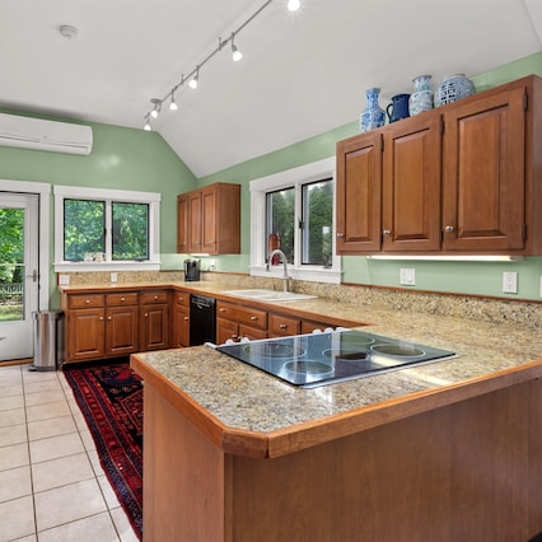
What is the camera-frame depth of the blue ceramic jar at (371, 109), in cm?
260.9
